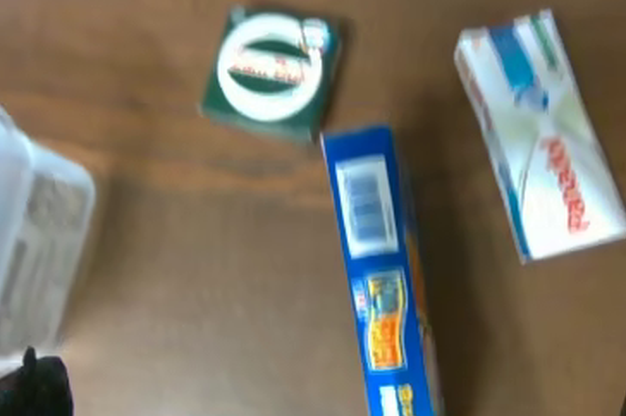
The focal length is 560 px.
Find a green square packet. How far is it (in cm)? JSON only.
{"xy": [269, 67], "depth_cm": 30.3}
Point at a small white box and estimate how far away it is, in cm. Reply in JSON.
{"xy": [544, 138], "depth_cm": 27.6}
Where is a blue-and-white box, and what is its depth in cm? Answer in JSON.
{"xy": [386, 308], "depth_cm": 20.1}
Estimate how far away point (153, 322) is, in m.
0.310
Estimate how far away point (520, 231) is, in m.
0.273
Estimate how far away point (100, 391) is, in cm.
30.7
